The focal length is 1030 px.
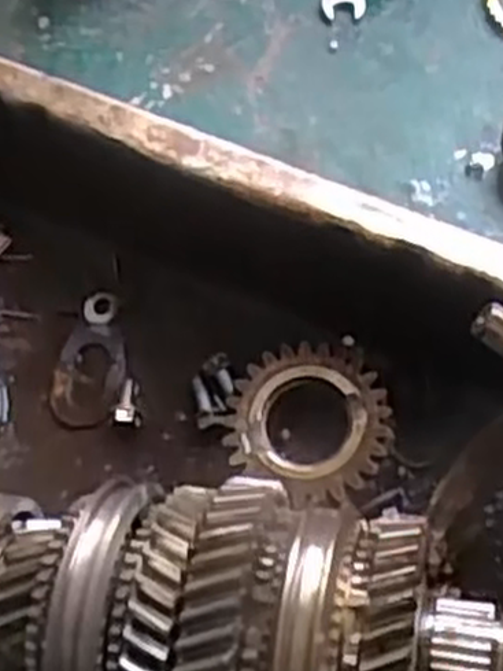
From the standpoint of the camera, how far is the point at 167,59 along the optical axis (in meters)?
0.616

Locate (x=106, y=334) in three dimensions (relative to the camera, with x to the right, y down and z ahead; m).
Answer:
(-0.072, -0.002, 0.532)

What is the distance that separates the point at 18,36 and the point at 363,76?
214 mm

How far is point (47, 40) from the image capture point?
630 millimetres

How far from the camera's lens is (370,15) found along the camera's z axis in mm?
616

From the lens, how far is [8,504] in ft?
1.454

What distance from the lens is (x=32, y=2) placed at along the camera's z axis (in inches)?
25.29

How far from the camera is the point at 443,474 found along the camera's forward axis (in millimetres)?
456

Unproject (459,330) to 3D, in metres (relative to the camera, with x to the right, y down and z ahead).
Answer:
(0.091, -0.002, 0.447)

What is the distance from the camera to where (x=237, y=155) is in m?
0.459

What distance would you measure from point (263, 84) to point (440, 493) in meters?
0.273

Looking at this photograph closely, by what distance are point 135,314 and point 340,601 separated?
0.649 feet

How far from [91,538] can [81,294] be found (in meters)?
0.160

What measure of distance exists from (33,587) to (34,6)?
0.373 meters

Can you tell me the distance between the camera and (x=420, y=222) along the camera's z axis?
437 mm

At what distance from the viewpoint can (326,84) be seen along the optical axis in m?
0.603

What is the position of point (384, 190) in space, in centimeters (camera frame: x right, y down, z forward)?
(7.4, -8.1, 57.1)

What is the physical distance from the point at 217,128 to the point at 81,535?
0.265m
